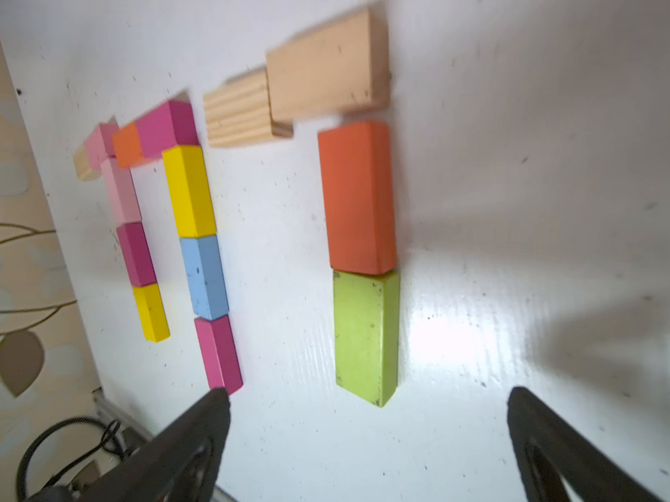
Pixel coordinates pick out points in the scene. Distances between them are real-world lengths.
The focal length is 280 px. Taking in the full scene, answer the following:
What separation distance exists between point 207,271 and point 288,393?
102mm

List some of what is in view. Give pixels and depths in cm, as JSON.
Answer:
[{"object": "orange block", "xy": [359, 195], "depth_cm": 12.0}, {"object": "green block", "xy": [365, 335], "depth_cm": 13.4}]

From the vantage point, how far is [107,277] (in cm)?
40.1

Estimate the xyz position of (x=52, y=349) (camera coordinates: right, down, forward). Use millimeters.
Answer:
(-565, 185, 642)

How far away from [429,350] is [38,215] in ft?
2.653

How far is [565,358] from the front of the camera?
96 millimetres

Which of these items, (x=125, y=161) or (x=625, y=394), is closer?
(x=625, y=394)

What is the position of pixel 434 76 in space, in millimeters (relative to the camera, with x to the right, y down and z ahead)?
(39, -64, 105)

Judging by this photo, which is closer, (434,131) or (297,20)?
(434,131)

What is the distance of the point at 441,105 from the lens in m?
0.105

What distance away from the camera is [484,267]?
0.354 ft

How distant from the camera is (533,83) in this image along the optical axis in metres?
0.086

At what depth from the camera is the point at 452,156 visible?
0.350 feet

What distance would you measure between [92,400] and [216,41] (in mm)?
790

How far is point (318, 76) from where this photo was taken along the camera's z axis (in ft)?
0.402

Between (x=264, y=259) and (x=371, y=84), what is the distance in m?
0.122

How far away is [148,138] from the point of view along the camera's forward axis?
230mm

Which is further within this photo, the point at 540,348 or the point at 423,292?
the point at 423,292
